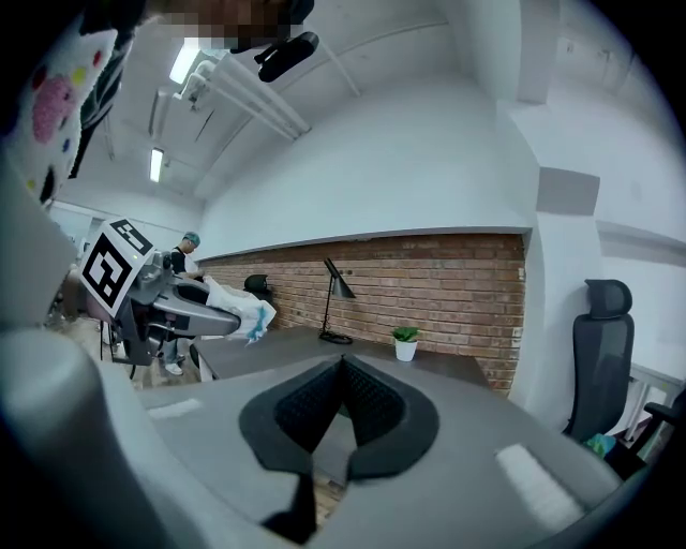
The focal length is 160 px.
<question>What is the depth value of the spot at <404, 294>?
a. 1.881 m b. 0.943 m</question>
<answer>b</answer>
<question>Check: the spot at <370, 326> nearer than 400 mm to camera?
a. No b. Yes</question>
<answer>a</answer>
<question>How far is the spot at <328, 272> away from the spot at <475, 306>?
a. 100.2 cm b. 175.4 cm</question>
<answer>a</answer>
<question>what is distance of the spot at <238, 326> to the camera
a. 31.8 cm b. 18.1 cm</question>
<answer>b</answer>
